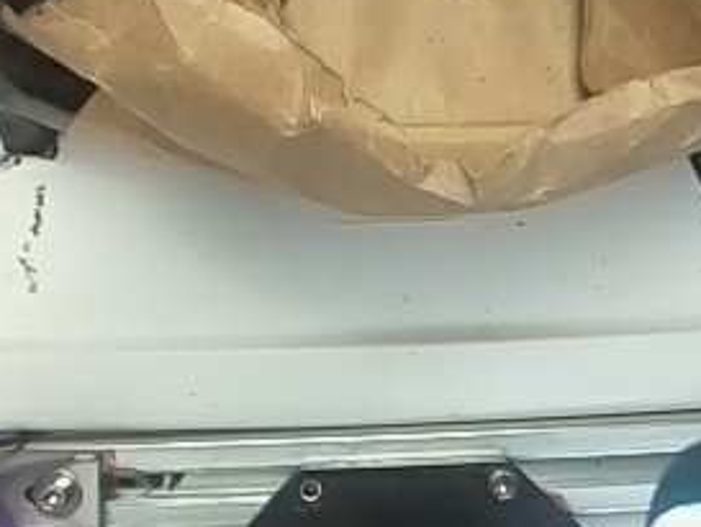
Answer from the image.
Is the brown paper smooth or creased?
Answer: The brown paper is creased.
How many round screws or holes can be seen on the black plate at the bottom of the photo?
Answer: Two
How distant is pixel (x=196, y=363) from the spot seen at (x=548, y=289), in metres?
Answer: 0.118
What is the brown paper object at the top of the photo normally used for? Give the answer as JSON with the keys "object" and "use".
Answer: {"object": "brown paper bag", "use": "holding and carrying things"}
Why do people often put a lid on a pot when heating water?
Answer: A lid keeps the heat in, so the water boils faster.
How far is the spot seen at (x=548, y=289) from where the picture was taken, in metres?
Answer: 0.282
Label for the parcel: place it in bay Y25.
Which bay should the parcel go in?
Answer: Bay Y25
